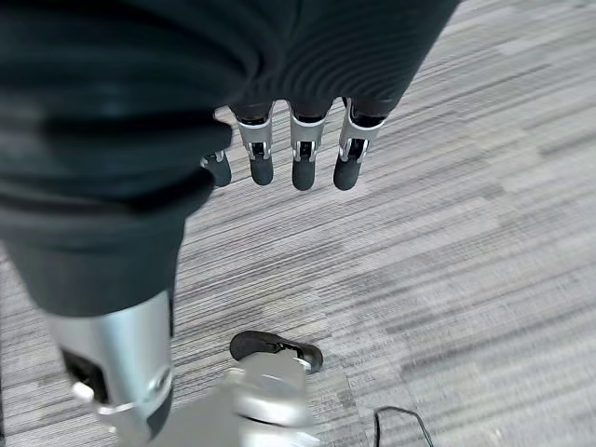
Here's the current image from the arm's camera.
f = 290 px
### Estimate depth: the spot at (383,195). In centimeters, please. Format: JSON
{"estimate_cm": 61}

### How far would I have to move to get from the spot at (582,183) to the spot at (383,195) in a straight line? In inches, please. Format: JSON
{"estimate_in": 15}

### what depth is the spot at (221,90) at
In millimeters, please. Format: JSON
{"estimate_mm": 60}

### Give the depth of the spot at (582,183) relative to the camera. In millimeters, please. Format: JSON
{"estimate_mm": 574}

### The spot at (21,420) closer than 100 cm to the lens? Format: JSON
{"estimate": true}

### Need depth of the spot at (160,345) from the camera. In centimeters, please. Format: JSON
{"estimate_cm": 6}

